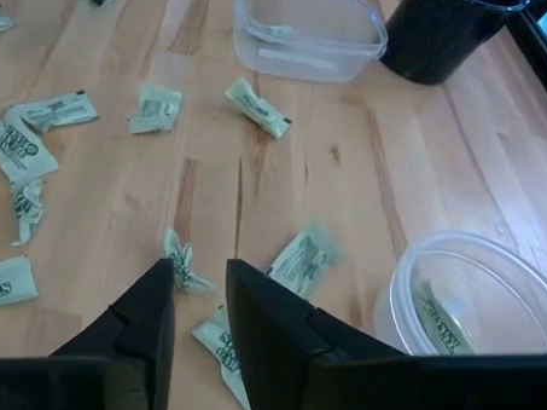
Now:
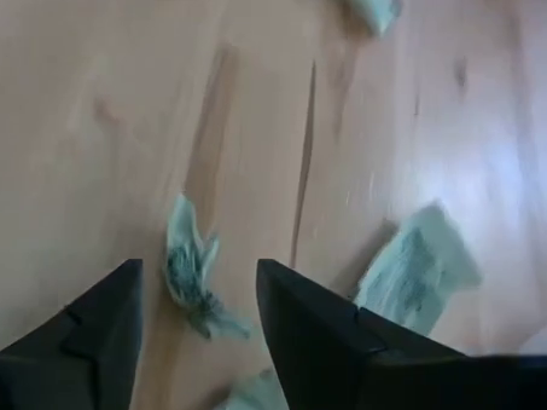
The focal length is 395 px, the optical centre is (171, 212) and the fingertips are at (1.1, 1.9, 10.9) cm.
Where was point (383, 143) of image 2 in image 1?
[285, 194]
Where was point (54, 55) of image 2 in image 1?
[104, 176]
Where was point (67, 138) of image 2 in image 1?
[114, 212]
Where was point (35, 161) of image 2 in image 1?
[101, 223]
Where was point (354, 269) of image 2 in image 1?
[271, 258]
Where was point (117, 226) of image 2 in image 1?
[141, 247]
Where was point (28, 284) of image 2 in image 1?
[102, 273]
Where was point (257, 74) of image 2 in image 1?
[207, 169]
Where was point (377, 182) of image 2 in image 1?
[282, 214]
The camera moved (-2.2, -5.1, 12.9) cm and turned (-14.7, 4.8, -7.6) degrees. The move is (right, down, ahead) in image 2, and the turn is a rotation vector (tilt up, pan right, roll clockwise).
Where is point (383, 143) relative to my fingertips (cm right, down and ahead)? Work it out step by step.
In image 1: (285, 194)
Lens distortion: small
With the camera's turn undone = (285, 194) rotated by (14.7, -4.8, 7.6) degrees = (262, 104)
Shift in x = 262 - 383 = -121 px
Pixels from centre = 262 - 171 = 91 px
Depth = (focal length * move right - pixels from centre * move ahead) / shift = (395 * (-2.2) - 91 * 12.9) / (-121) = (-869 - 1173.9) / (-121) = -2042.9 / (-121) = 16.9 cm
Right of the camera = (x - centre x) * depth / focal length = (383 - 171) * 16.9 / 395 = 9.1 cm
Down from the camera = (y - centre y) * depth / focal length = (143 - 212) * 16.9 / 395 = -3.0 cm
Offset = (right, down, depth) - fingertips = (9.1, -3.0, 16.9) - (1.1, 1.9, 10.9) = (8.0, -4.9, 6.0) cm
Is that point where the fingertips would close? no
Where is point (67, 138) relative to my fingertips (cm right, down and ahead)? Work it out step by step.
In image 1: (114, 212)
Lens distortion: small
With the camera's turn undone = (114, 212) rotated by (14.7, -4.8, 7.6) degrees = (84, 97)
Shift in y = 97 - 138 = -41 px
Pixels from centre = 97 - 212 = -115 px
Depth = (focal length * move down - pixels from centre * move ahead) / shift = (395 * (-5.1) - (-115) * 12.9) / (-41) = (-2014.5 - (-1483.5)) / (-41) = -531 / (-41) = 13.0 cm
Right of the camera = (x - centre x) * depth / focal length = (67 - 171) * 13.0 / 395 = -3.4 cm
Down from the camera = (y - centre y) * depth / focal length = (138 - 212) * 13.0 / 395 = -2.4 cm
Offset = (right, down, depth) - fingertips = (-3.4, -2.4, 13.0) - (1.1, 1.9, 10.9) = (-4.5, -4.3, 2.1) cm
Is that point where the fingertips would close? no
